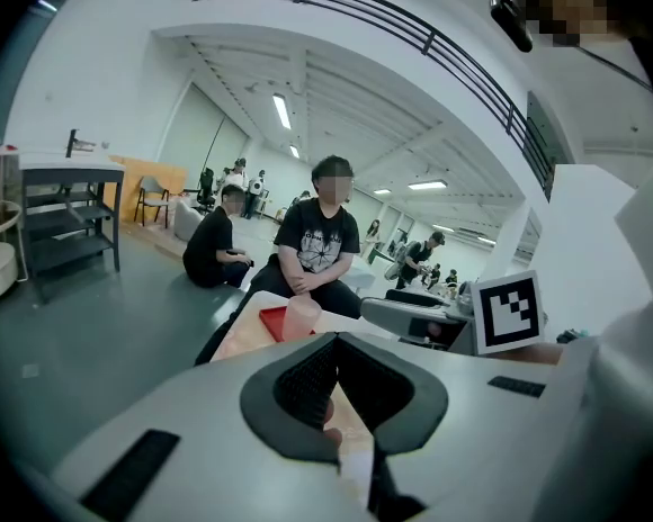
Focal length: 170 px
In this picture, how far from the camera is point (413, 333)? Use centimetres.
15.1 cm

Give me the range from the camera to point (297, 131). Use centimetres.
367.2 cm

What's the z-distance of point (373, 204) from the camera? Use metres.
4.764 m

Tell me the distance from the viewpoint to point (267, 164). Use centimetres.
439.0 cm

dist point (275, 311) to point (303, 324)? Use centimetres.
12.7 cm

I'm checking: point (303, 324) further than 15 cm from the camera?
yes

